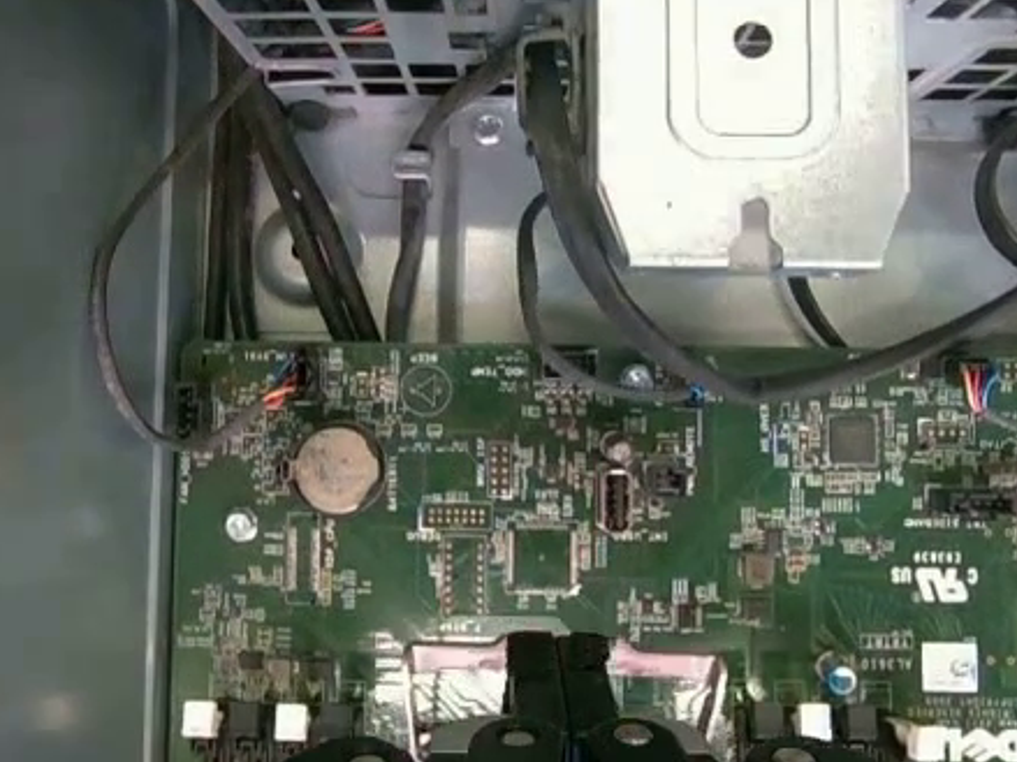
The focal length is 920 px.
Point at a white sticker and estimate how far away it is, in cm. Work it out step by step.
Pixel: (950, 663)
Opposite edges: (920, 667), (978, 667)
Size in the image = 978 − 920 = 58 px
Actual size ≈ 1.4 cm
Depth = focal length × actual size ÷ size in the image = 920 × 1.4 ÷ 58 = 22.2 cm
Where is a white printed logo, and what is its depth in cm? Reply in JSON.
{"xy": [957, 751], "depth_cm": 21.3}
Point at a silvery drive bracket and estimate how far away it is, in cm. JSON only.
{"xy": [749, 26], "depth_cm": 14.4}
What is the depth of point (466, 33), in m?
0.189
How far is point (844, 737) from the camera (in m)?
0.199
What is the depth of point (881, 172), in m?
0.141
